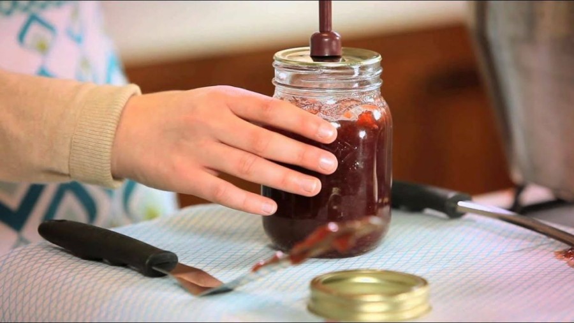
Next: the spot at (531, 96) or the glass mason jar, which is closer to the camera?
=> the glass mason jar
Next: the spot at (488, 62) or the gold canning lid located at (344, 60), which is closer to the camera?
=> the gold canning lid located at (344, 60)
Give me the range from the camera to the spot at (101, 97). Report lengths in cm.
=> roughly 78.6 cm
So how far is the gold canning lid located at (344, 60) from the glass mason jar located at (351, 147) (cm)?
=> roughly 5.4 cm
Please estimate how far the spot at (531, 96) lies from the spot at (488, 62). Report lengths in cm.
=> roughly 6.6 cm
